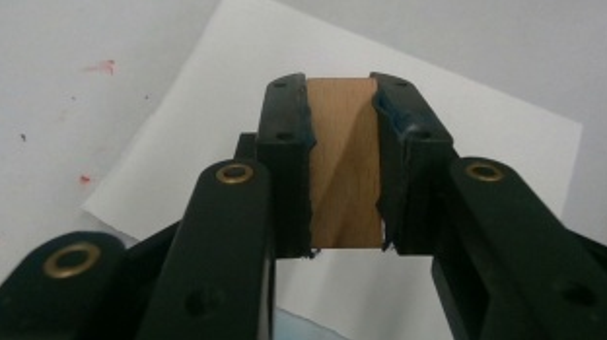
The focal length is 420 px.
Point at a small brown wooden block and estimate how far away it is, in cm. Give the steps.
Pixel: (345, 173)
Opposite edges: (341, 77), (347, 248)
Size in the image = sqrt((347 - 341)^2 + (248 - 77)^2) = 171 px
Real size ≈ 4.0 cm
Distance = focal length * real size / size in the image = 420 * 4.0 / 171 = 9.8 cm
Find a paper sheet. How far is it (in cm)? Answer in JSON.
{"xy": [362, 292], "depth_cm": 13.9}
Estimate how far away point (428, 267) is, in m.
0.14
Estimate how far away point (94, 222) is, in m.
0.14
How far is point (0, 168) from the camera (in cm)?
14.5
